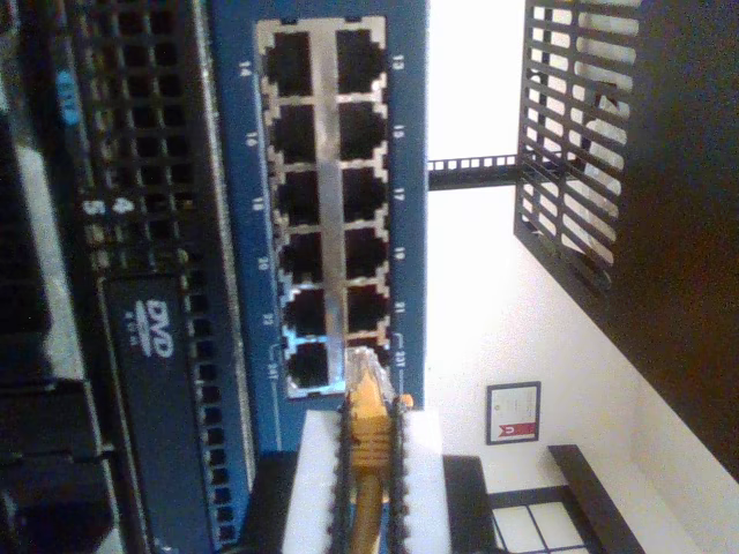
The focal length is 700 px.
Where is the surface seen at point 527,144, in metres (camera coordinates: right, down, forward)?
(0.125, -0.108, 0.590)

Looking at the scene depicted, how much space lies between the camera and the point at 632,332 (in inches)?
16.00

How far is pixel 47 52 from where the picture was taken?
12.6cm

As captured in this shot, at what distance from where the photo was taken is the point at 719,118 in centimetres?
30.4

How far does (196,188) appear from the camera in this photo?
0.462 feet

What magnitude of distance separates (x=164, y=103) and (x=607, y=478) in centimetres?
406.8

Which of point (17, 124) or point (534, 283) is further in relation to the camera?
point (534, 283)

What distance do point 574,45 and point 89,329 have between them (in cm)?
39.9

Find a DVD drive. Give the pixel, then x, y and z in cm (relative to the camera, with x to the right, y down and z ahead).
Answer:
[163, 347], at (-4.6, 1.6, 15.2)

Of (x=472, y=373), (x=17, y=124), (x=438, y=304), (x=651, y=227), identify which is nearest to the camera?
(x=17, y=124)

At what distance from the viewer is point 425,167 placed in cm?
15.6

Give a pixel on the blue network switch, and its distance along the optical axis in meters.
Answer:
[404, 139], 0.153 meters

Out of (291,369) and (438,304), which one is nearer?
(291,369)

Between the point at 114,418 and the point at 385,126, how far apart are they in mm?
88

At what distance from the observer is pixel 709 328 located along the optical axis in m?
0.326

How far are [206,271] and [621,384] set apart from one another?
3.857 m

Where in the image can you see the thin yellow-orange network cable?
(367, 433)

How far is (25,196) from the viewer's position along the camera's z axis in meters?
0.135

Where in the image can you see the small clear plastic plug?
[364, 367]

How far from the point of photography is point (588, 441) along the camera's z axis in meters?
3.848

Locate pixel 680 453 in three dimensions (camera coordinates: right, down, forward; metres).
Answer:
(1.397, 0.825, 3.272)
